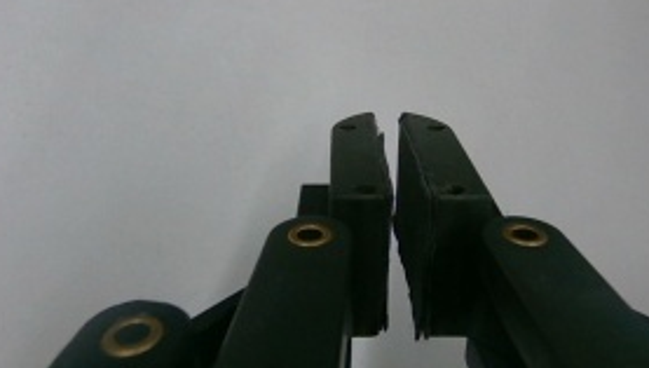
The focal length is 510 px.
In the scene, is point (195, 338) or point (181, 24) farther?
point (181, 24)

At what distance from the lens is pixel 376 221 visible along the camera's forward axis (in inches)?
3.22

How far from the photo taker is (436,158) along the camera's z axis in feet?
0.293

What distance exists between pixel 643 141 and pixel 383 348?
4.10 inches

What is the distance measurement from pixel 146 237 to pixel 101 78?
0.050 m

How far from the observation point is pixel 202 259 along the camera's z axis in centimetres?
12.7

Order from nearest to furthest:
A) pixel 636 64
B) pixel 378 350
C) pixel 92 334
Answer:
pixel 92 334
pixel 378 350
pixel 636 64

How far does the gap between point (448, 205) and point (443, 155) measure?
0.051 ft

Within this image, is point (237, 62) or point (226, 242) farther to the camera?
point (237, 62)

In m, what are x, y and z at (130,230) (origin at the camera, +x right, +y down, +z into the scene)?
(-0.048, 0.012, 0.129)

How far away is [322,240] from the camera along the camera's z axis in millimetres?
75

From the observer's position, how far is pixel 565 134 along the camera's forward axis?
150mm

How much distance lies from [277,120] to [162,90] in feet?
0.110

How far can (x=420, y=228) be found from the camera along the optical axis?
8.3 cm

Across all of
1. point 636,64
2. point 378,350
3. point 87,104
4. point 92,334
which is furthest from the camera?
point 636,64

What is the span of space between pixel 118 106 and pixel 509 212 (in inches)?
4.39

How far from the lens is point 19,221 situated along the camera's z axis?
128 mm

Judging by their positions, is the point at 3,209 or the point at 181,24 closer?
the point at 3,209

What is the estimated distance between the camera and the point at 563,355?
0.053 metres

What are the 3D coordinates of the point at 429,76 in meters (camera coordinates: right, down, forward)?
(0.033, -0.033, 0.156)

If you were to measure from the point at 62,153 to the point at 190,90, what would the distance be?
0.037 m

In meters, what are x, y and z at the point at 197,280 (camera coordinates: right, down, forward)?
(-0.030, 0.023, 0.125)

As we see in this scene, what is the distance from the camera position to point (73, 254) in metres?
0.125
